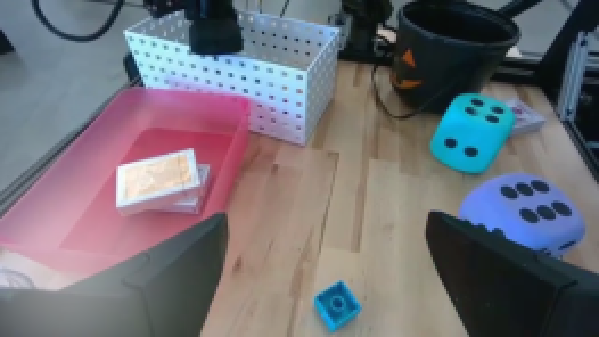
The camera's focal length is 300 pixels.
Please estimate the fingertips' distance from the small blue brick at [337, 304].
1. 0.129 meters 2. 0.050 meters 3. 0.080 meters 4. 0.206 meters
4
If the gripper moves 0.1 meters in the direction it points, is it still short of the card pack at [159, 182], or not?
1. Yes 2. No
1
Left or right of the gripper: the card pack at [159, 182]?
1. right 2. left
2
